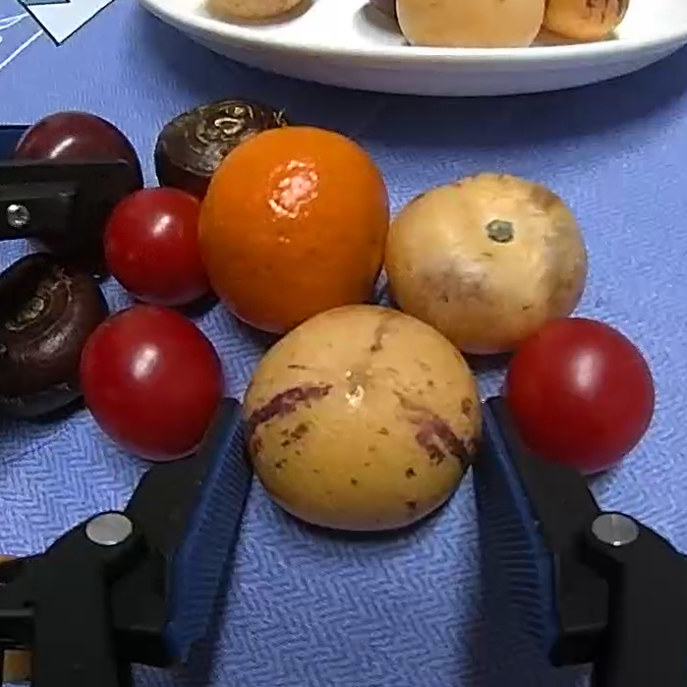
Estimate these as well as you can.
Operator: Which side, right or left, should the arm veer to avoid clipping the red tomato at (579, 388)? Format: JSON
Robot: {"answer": "left"}
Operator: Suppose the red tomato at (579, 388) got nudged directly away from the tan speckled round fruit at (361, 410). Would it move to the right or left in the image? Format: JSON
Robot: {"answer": "right"}
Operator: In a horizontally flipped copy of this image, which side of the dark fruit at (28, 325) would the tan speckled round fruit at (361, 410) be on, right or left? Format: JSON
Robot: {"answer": "left"}
